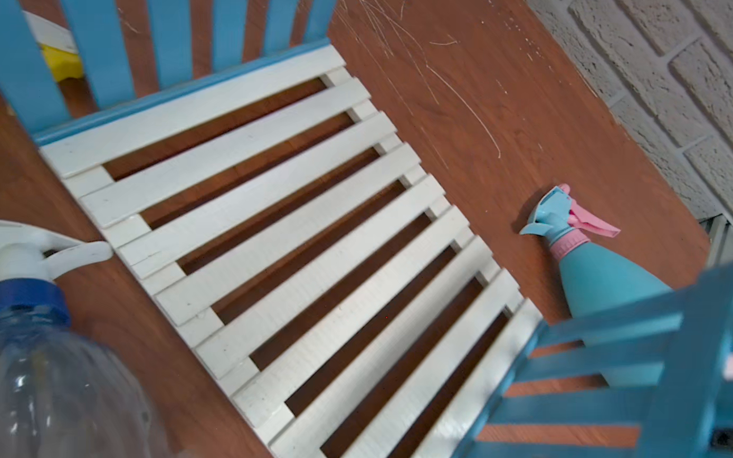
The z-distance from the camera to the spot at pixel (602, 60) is 52.5 centimetres.
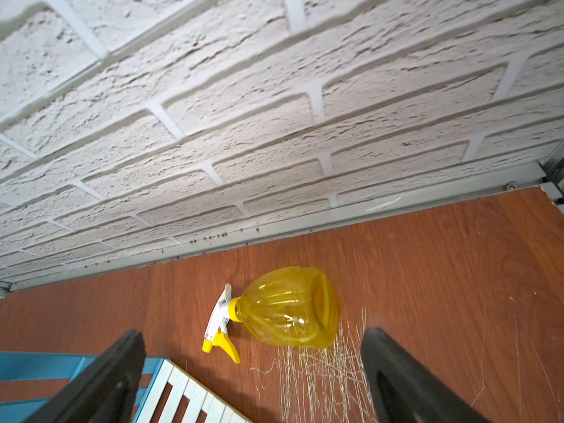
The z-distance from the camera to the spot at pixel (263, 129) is 25.2 centimetres.
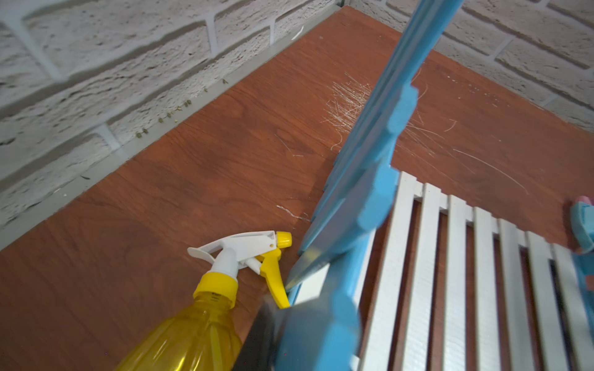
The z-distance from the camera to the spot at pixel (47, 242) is 18.9 centimetres.
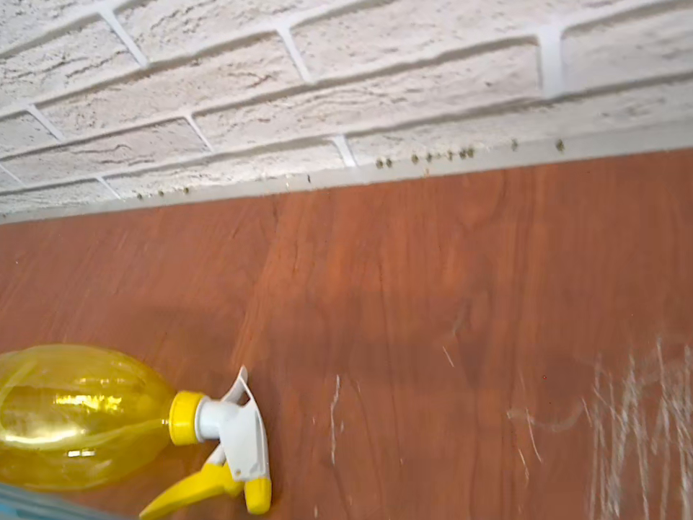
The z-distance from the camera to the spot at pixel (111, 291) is 48.5 centimetres.
